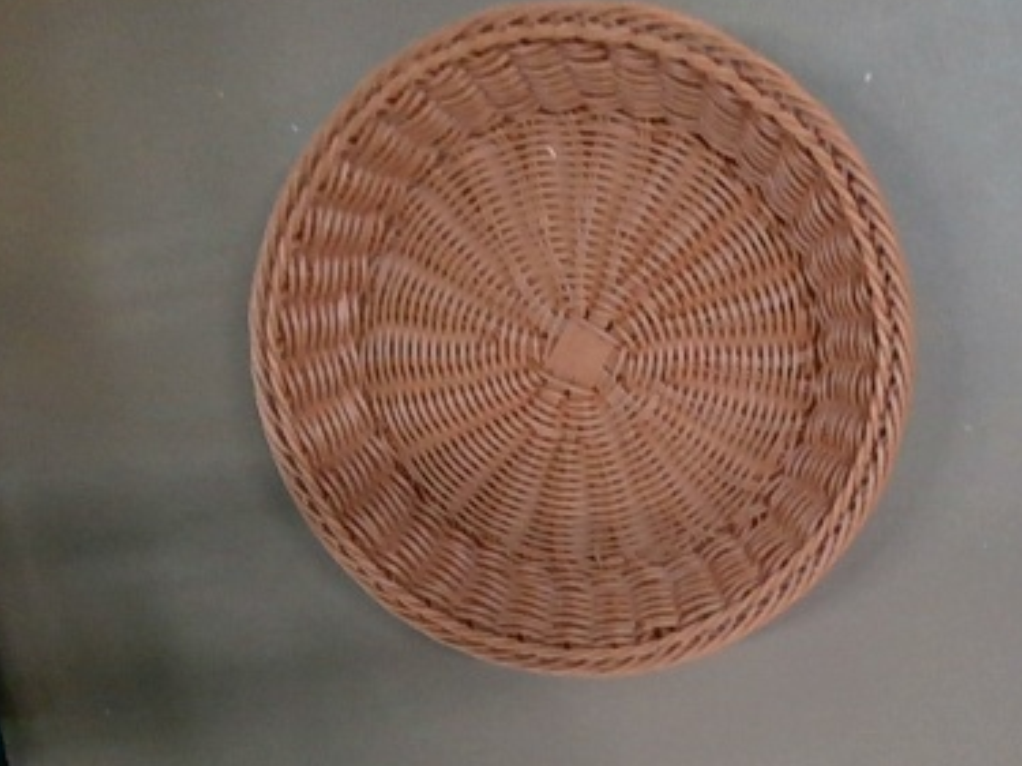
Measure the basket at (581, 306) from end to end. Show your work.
True size ≈ 28.8 cm
Edge pixels: (581, 4), (581, 671)
Size in the image = 671 - 4 = 667 px
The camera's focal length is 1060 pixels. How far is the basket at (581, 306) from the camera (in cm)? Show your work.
Distance from the camera = focal length · true size / size in the image = 1060 · 28.8 / 667 = 45.8 cm
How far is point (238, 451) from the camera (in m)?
0.544
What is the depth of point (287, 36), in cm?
48.7
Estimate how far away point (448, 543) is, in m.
0.527
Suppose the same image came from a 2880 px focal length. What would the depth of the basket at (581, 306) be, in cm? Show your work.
Distance from the camera = focal length · true size / size in the image = 2880 · 28.8 / 667 = 124.4 cm
